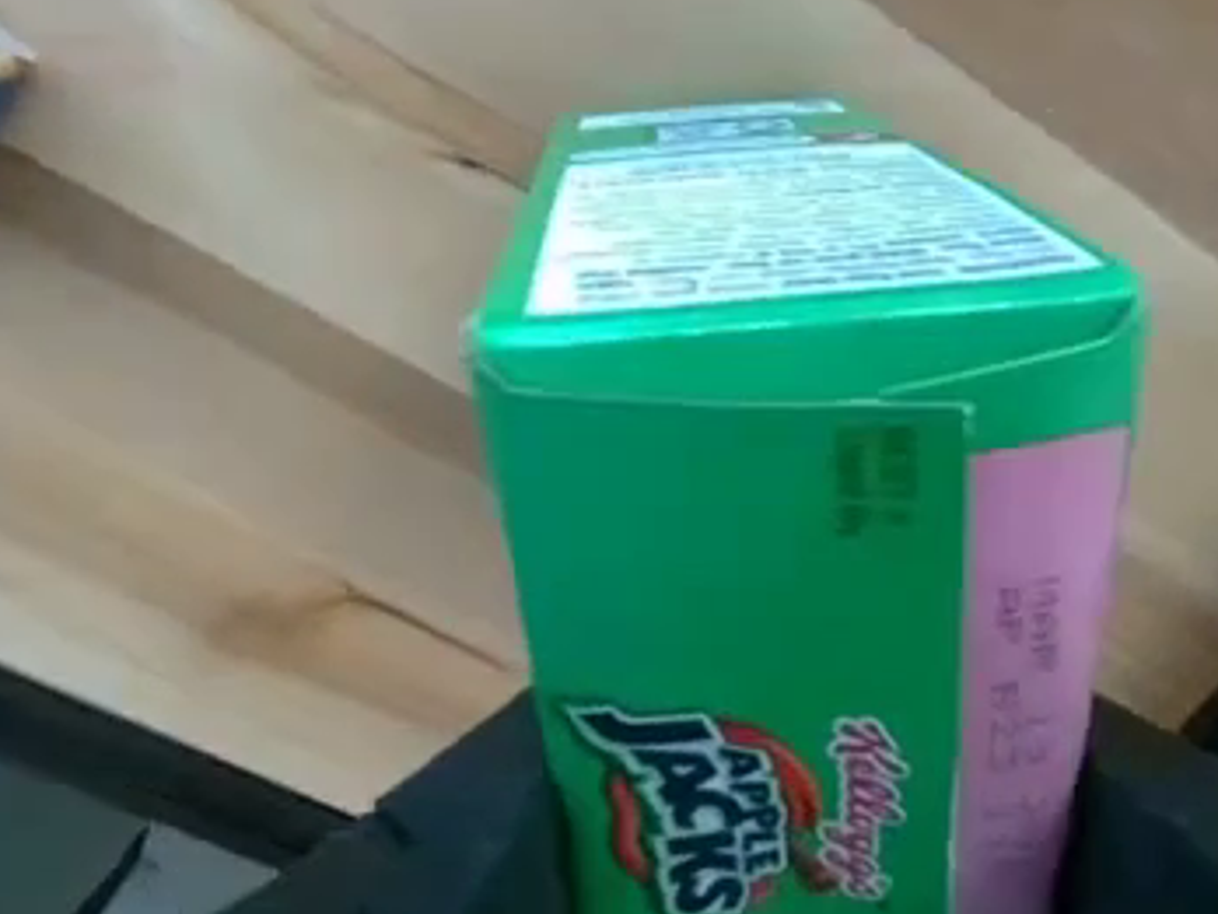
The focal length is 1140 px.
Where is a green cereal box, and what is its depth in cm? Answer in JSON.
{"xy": [785, 555], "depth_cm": 7.4}
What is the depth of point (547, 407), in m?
0.070
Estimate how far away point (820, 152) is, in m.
0.114
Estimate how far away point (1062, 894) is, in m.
0.090
